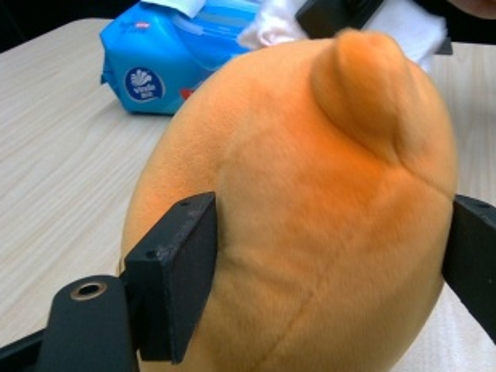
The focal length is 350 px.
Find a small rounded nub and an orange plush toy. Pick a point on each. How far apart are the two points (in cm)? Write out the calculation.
Small rounded nub: pixel (363, 86), depth ≈ 7.5 cm
Orange plush toy: pixel (303, 210), depth ≈ 7.9 cm
Offset in the image plane ≈ 3.0 cm
Depth offset = 7.9 - 7.5 = 0.4 cm
Distance = sqrt(offset in the image plane^2 + depth offset^2) = sqrt(3.0^2 + 0.4^2) = 3.0 cm
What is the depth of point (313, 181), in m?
0.079
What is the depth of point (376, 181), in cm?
7.9
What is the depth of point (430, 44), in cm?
15.0
